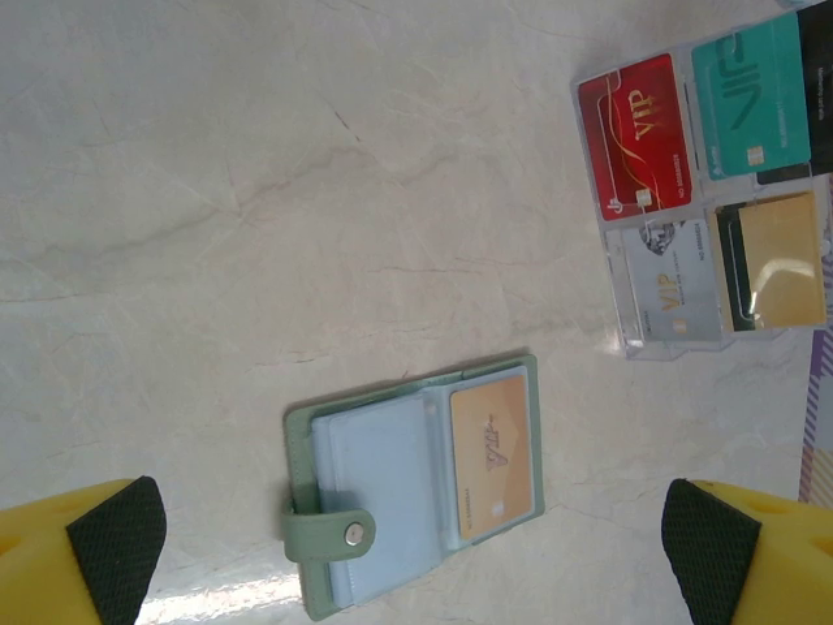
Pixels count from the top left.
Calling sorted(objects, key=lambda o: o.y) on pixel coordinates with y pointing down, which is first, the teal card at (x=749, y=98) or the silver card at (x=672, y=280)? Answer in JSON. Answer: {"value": "the teal card"}
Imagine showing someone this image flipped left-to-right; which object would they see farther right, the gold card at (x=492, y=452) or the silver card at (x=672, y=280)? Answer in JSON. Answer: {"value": "the gold card"}
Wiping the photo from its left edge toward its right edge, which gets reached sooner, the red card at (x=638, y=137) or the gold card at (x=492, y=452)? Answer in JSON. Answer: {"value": "the gold card"}
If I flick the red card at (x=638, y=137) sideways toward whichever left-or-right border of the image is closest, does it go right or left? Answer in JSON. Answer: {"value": "right"}
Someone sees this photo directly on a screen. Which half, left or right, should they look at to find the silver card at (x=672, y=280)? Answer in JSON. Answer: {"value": "right"}
